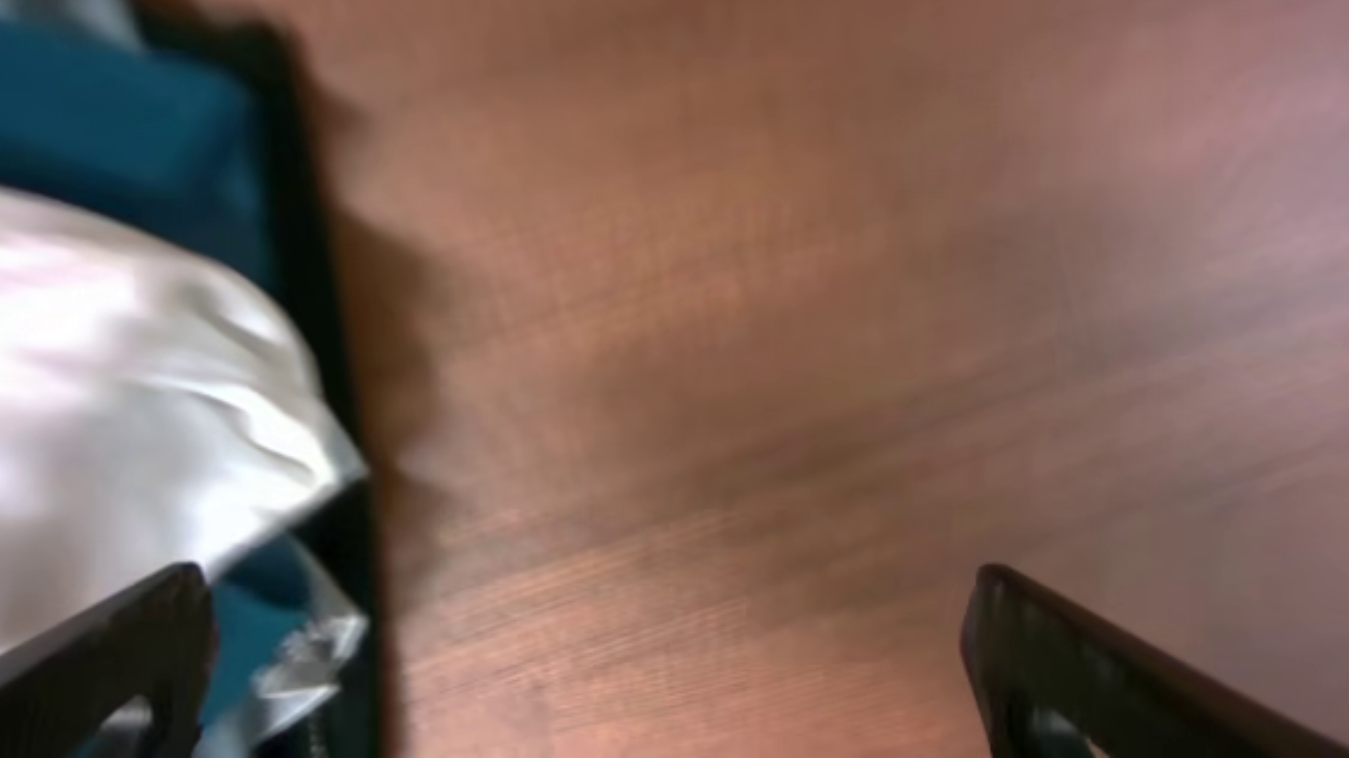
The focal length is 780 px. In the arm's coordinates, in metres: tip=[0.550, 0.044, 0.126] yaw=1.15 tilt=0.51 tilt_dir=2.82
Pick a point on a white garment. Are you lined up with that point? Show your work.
White garment: pixel (84, 436)
Where the gripper would land: (614, 465)
Error right in the picture ≈ -0.103 m
Error up in the picture ≈ 0.014 m
Picture right, in the arm's axes = (cos(yaw), sin(yaw)) = (cos(1.15), sin(1.15)) = (0.408, 0.913)
Picture up, in the arm's axes = (-sin(yaw), cos(yaw)) = (-0.913, 0.408)
Move = error right × picture right + error up × picture up = -0.103 × (0.408, 0.913) + 0.014 × (-0.913, 0.408) = (-0.055, -0.088) m
New position = tip + move = (0.550, 0.044) + (-0.055, -0.088) = (0.495, -0.044) m
Distance to move = √((-0.055)² + (-0.088)²) = 0.104 m
Lined up (within 0.02 m)? 0.104 ≥ 0.02, so no
